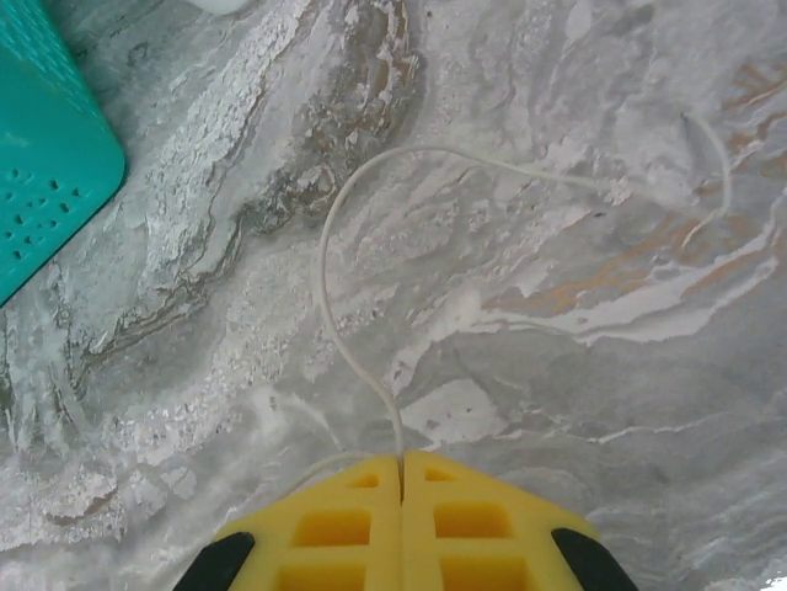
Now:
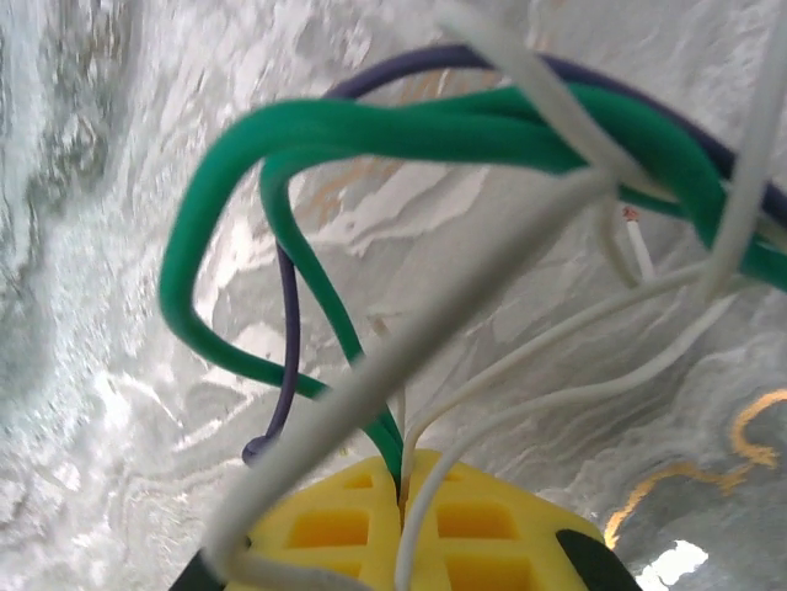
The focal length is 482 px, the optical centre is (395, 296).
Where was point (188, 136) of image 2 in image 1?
[437, 212]
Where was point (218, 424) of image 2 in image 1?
hidden
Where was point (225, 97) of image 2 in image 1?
[484, 194]
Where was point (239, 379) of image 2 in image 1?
[430, 425]
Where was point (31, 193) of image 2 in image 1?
[243, 214]
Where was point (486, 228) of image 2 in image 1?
[708, 350]
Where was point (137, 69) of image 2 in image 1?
[399, 149]
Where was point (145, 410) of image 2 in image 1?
[307, 434]
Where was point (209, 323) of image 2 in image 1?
[412, 369]
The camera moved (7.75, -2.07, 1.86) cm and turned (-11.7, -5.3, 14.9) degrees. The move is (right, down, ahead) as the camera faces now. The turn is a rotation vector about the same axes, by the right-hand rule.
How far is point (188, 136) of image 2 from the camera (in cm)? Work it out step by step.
Match in image 1: (437, 212)
Lens distortion: small
With the camera's turn undone = (437, 212) rotated by (11.7, 5.3, -14.9) degrees = (448, 90)
Shift in x = 448 - 188 = 260 px
Pixels from centre = 448 - 395 = 53 px
Depth = (focal length × move right - pixels from centre × move ahead) / shift = (482 × 7.75 - 53 × 1.86) / 260 = (3735.5 - 98.58) / 260 = 3636.92 / 260 = 14.0 cm
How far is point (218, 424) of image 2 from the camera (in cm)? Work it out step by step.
Match in image 1: hidden, so can't triangulate
Depth ≈ 14.6 cm
